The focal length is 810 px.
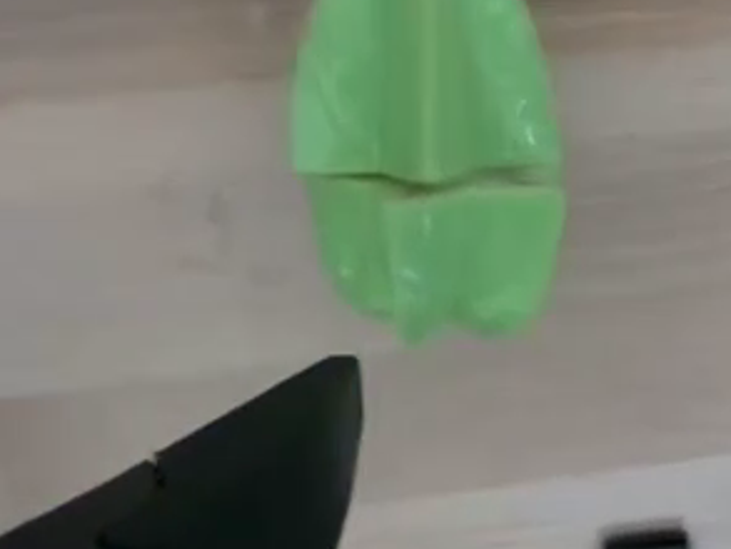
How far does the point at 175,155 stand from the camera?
17.8 cm

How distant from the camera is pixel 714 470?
0.684 ft

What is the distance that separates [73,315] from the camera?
19.7 centimetres

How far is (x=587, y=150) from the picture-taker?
0.562 ft

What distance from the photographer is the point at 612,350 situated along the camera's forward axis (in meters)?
0.194

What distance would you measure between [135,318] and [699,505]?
0.508ft

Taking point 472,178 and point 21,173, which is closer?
point 472,178

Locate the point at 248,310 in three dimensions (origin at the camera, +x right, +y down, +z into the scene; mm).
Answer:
(-26, 8, 194)

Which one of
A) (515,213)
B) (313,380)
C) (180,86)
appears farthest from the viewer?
(180,86)

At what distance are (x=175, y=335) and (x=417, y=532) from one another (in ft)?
0.274

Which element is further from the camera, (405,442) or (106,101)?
(405,442)

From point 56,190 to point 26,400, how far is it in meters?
0.055

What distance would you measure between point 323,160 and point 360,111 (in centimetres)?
1.0

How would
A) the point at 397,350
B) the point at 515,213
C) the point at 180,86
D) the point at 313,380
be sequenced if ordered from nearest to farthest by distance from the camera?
the point at 313,380
the point at 515,213
the point at 180,86
the point at 397,350

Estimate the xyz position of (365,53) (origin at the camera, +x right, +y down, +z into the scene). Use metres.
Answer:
(0.000, -0.036, 0.134)

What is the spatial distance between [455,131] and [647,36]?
56mm

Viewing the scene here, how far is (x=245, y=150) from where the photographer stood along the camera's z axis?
17.7cm

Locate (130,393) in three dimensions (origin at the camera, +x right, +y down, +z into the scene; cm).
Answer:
(-5.4, 2.8, 20.6)

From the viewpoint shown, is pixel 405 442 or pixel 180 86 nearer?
pixel 180 86

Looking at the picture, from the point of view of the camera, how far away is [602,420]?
20.3 cm

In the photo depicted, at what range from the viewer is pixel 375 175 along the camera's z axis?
138 mm

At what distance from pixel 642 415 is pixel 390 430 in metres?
0.065

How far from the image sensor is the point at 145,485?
0.244 ft
